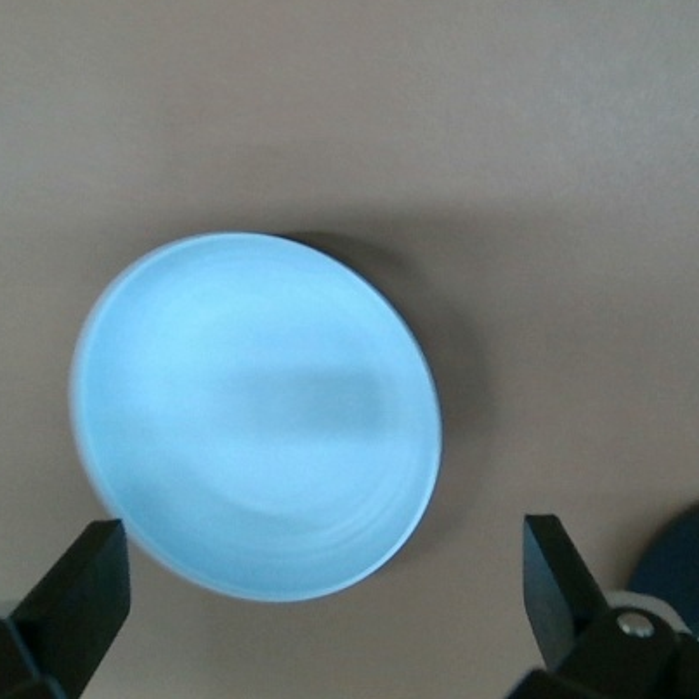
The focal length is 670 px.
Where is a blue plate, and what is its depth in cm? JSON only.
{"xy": [259, 431], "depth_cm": 37.0}
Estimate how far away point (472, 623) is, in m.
0.368
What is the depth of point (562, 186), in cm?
32.0
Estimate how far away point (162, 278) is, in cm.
35.4
